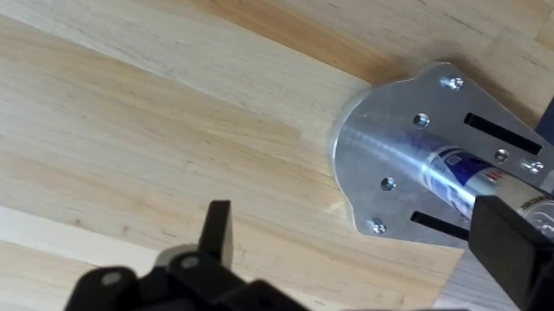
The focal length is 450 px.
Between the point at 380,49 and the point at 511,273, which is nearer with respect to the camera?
the point at 511,273

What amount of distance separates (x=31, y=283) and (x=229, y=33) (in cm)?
31.5

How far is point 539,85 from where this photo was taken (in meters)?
0.47

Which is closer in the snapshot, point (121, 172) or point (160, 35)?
point (160, 35)

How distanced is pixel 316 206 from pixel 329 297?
117 mm

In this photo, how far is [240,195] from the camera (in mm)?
452

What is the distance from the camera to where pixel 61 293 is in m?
0.45

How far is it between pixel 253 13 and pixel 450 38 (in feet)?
0.63

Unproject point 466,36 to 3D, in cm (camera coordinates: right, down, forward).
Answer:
(18.4, -11.6, 44.5)

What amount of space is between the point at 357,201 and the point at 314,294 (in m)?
0.13

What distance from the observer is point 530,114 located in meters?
0.48

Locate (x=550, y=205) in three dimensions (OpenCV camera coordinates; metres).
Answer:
(0.192, 0.036, 0.319)

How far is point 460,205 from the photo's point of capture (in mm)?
398

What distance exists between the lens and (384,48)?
1.424 feet

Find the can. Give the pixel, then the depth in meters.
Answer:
[459,172], 0.403 meters

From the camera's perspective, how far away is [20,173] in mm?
406

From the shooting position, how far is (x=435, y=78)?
17.01 inches

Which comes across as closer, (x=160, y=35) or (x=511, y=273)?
(x=511, y=273)
